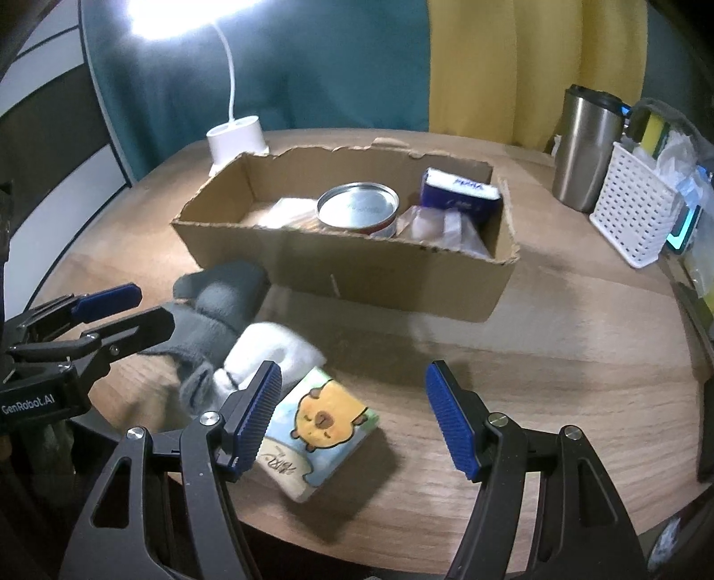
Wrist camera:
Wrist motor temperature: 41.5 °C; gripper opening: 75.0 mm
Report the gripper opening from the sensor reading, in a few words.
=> 75.0 mm
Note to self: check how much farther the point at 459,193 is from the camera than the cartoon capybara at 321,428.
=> ~1.9 inches
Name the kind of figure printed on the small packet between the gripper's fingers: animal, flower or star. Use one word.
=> Animal
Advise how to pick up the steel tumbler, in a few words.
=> Grip its sides, keep it upright
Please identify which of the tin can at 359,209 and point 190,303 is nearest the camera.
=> the tin can at 359,209
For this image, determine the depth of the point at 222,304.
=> ~6.6 inches
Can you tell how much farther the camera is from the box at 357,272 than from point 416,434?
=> ~1.3 inches
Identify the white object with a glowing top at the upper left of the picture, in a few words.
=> A white desk lamp
